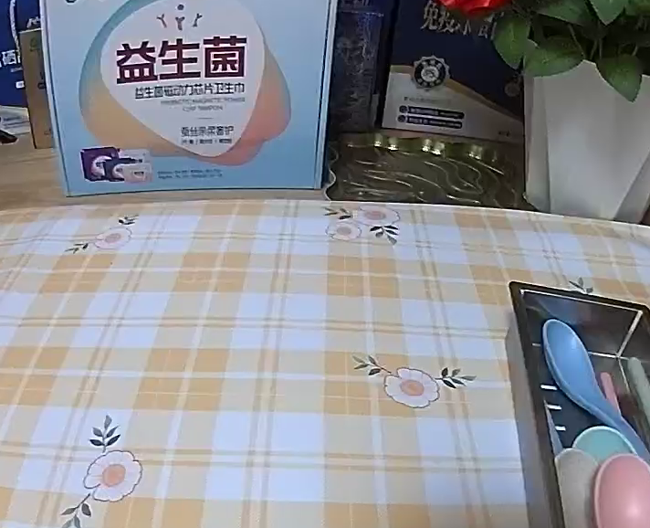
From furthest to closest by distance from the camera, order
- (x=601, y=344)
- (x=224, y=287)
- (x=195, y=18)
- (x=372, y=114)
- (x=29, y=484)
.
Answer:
(x=372, y=114), (x=195, y=18), (x=224, y=287), (x=601, y=344), (x=29, y=484)

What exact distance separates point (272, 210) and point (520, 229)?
0.207m

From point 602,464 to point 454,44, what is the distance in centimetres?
56.0

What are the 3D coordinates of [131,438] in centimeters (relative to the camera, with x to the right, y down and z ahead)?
(-10.2, 8.4, 26.8)

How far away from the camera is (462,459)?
262mm

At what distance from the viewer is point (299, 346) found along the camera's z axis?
1.078 feet

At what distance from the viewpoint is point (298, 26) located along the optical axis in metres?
0.465

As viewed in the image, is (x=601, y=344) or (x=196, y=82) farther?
(x=196, y=82)

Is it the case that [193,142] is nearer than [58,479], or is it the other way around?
[58,479]

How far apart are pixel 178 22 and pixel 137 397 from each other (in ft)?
1.093

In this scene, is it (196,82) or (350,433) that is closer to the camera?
(350,433)

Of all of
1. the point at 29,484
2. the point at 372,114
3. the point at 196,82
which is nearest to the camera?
the point at 29,484

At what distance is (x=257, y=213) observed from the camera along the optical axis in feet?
1.509

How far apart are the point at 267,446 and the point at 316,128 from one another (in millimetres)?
338

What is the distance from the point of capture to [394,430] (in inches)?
10.90

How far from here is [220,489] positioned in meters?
0.245

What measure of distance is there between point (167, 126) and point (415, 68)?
0.313 meters

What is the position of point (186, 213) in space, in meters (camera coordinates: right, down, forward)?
(-0.115, -0.045, 0.459)

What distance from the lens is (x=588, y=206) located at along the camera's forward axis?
48.5 centimetres

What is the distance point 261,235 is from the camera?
0.432 meters

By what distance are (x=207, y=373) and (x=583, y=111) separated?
1.167 ft

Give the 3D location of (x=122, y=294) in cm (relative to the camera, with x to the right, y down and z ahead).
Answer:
(-13.8, 1.5, 36.7)

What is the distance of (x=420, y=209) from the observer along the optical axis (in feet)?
1.574
